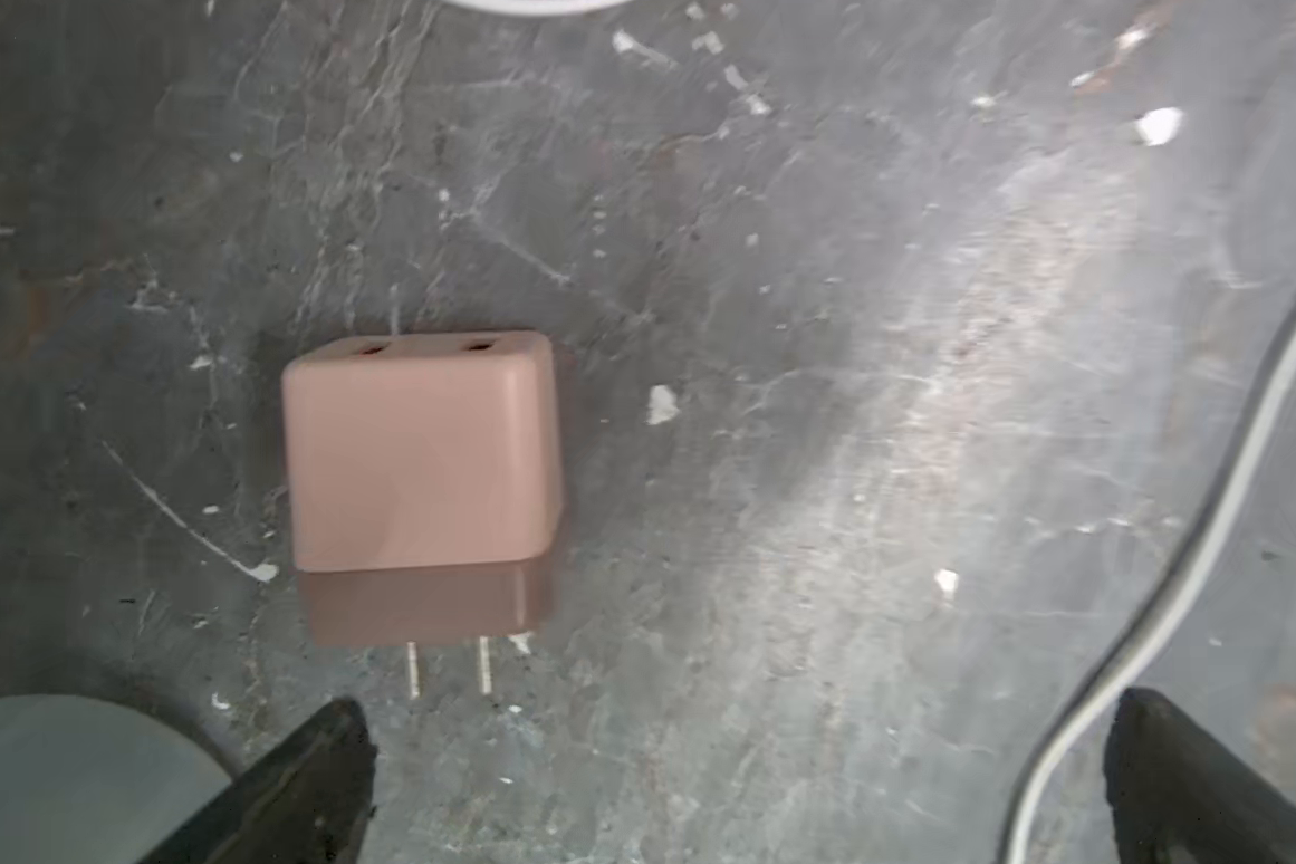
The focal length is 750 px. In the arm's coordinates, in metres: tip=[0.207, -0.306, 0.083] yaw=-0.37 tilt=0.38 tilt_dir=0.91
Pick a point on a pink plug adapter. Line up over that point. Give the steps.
Pink plug adapter: pixel (421, 481)
Where the gripper would land: (708, 551)
Offset right in the picture ≈ -0.048 m
Offset up in the picture ≈ 0.023 m
Picture right, in the arm's axes = (cos(yaw), sin(yaw)) = (cos(-0.37), sin(-0.37)) = (0.932, -0.362)
Picture up, in the arm's axes = (-sin(yaw), cos(yaw)) = (0.362, 0.932)
Move = offset right * picture right + offset up * picture up = -0.048 * (0.932, -0.362) + 0.023 * (0.362, 0.932) = (-0.036, 0.039) m
Goal = tip + move = (0.207, -0.306) + (-0.036, 0.039) = (0.171, -0.267) m
Distance to move = sqrt((-0.036)^2 + 0.039^2) = 0.053 m
Lined up before the move (within 0.02 m)? 0.053 >= 0.02, so no
